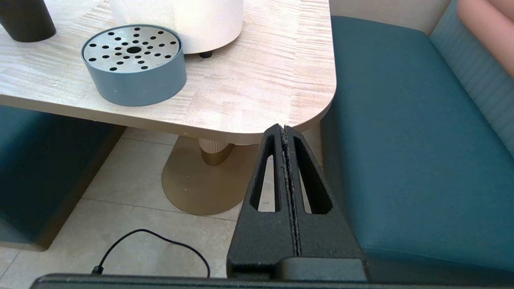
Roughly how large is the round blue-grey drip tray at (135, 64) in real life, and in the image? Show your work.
Physical span ≈ 11.1 cm
Opposite edges: (90, 73), (183, 56)
Span in pixels = √((183 - 90)² + (73 - 56)²) = 95 px
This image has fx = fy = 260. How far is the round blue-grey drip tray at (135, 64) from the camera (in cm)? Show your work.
Depth = focal length × physical span / span in pixels = 260 × 11.1 / 95 = 30.4 cm
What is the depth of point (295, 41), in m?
0.476
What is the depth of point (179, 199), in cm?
105.2
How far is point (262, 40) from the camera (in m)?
0.466
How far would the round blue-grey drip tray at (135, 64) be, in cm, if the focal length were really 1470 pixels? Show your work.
Depth = focal length × physical span / span in pixels = 1470 × 11.1 / 95 = 171.8 cm
